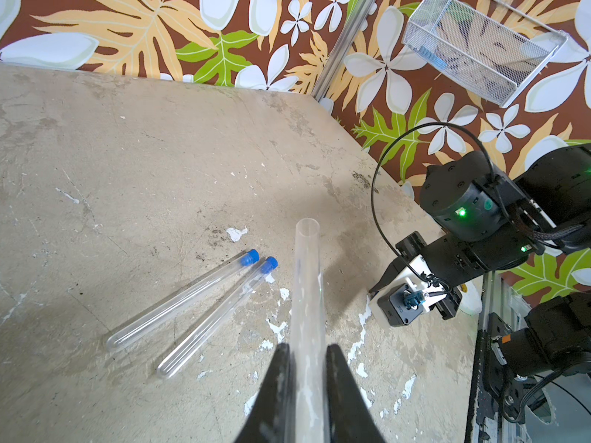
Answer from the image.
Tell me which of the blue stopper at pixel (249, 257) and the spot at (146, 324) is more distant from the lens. The blue stopper at pixel (249, 257) is further.
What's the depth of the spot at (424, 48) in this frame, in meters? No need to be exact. The spot at (424, 48) sits about 0.56 meters away.
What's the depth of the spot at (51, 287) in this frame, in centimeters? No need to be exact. 22 centimeters from the camera.
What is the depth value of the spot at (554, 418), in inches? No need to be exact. Its depth is about 16 inches.
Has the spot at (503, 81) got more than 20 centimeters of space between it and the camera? Yes.
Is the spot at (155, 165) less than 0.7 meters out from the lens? Yes.
